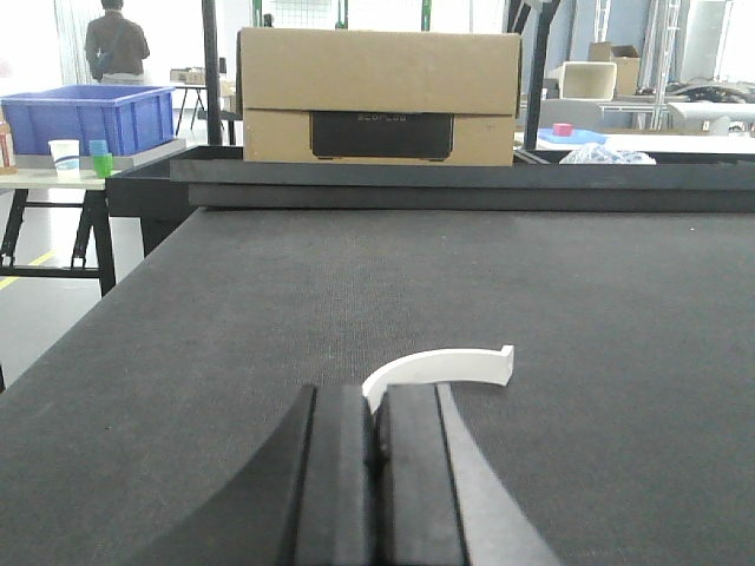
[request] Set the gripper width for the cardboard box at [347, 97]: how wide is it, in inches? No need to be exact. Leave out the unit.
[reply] 8
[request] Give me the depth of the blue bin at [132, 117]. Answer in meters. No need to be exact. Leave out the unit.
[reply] 1.52
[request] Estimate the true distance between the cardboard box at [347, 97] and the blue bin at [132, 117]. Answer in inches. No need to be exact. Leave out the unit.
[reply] 32
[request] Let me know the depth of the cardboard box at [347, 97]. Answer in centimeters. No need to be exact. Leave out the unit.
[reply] 94
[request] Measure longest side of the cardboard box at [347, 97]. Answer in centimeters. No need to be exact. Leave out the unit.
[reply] 45
